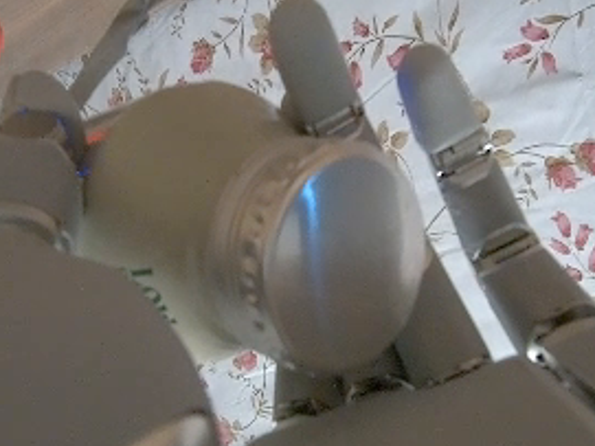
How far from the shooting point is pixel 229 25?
593 mm

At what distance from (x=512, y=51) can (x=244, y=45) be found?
289 millimetres

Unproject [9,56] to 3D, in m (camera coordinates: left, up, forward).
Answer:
(0.340, 0.178, 0.580)

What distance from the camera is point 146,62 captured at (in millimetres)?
667

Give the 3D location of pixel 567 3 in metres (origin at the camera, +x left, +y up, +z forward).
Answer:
(-0.221, 0.164, 0.432)

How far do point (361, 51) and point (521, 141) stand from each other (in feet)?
0.587

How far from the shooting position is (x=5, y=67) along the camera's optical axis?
61.9cm

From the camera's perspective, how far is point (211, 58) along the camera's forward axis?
616 millimetres

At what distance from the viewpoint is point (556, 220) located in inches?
18.85

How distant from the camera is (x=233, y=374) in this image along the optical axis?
77.4cm

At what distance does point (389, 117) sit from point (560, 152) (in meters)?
0.164

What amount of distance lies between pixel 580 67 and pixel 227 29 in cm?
37.0

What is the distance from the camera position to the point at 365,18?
516 mm

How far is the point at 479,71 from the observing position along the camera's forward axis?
47.8 centimetres

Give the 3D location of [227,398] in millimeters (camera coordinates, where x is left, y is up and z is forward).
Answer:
(121, -276, 799)

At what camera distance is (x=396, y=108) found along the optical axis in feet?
1.723
